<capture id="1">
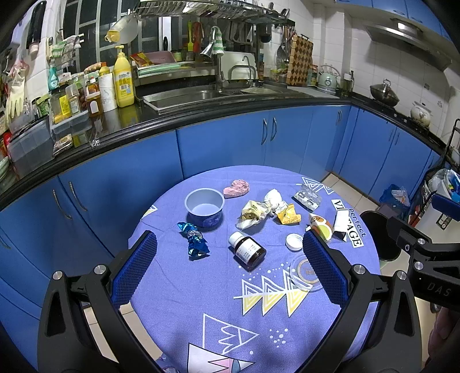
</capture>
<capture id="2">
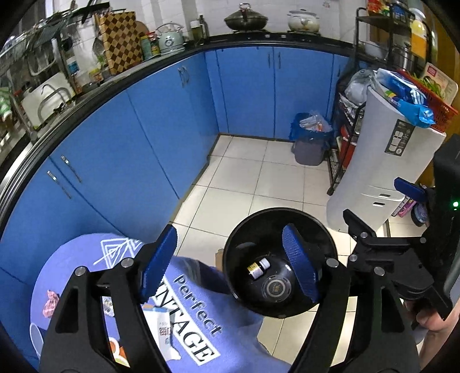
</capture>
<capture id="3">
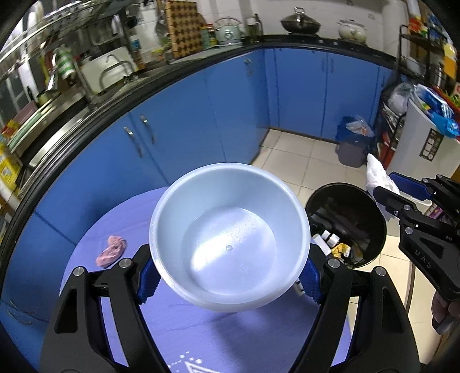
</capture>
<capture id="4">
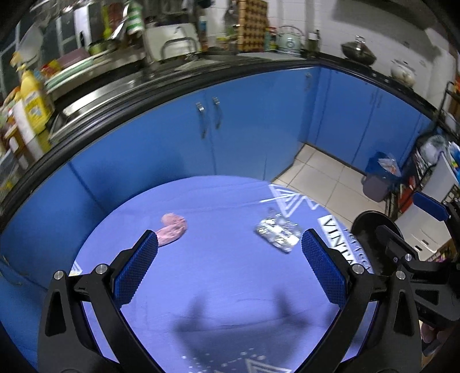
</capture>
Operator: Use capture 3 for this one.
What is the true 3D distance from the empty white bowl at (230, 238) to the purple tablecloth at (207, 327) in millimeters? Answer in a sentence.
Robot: I'd say 178 mm.
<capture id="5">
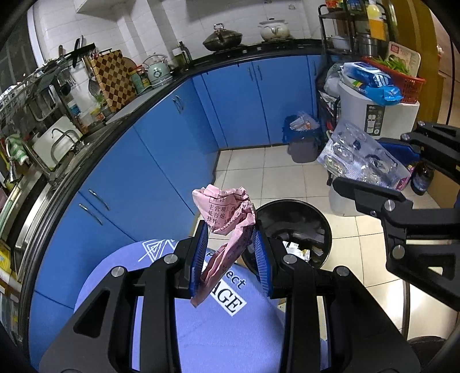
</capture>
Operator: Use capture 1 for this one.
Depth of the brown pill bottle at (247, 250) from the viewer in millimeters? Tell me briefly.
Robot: 291 mm, roughly.
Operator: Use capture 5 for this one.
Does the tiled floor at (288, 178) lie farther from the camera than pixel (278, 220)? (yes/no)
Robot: yes
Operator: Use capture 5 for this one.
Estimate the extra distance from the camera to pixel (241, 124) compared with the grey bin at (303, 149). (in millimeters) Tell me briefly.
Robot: Estimated 212 mm.
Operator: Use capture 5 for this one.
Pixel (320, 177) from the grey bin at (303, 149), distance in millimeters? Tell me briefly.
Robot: About 227 mm apart.
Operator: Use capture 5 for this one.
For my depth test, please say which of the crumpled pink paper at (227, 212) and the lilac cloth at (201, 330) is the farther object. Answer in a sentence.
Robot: The lilac cloth is farther.
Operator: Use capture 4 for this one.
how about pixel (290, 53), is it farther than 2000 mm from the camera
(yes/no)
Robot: no
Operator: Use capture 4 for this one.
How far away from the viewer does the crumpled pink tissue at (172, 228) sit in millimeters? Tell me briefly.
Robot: Maybe 280 mm.
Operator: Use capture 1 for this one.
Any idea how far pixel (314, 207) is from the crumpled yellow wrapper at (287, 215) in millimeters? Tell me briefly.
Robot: Around 96 mm, point to point.
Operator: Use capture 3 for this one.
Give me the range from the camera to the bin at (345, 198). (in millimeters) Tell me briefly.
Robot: Depth: 401 mm.
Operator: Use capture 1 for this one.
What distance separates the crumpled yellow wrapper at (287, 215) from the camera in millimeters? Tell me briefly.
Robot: Somewhere near 392 mm.
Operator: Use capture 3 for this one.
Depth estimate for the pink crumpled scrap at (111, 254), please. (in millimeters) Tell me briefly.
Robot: Around 262 mm.
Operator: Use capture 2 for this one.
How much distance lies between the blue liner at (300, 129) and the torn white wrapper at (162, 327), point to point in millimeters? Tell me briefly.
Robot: Roughly 1096 mm.
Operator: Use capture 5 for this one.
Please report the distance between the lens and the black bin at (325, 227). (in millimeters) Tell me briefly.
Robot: About 368 mm from the camera.
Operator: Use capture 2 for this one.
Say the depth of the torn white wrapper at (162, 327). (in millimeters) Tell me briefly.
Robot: Roughly 156 mm from the viewpoint.
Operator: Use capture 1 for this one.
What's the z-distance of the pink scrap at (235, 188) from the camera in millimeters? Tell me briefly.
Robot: Looks like 452 mm.
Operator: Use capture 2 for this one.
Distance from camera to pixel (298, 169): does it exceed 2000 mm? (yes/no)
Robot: no
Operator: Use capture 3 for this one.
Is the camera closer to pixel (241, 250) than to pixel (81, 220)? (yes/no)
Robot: yes
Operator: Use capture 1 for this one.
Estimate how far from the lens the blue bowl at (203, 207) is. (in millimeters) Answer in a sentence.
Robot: I'd say 408 mm.
